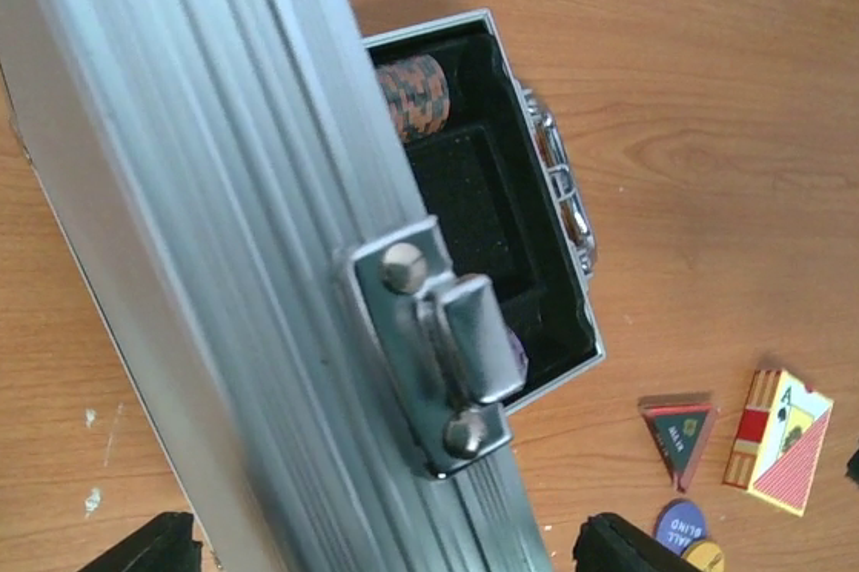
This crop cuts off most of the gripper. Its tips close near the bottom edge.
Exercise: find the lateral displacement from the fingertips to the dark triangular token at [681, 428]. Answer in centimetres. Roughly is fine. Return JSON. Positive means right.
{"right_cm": 20}
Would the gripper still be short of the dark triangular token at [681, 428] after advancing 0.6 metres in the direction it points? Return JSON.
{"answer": false}
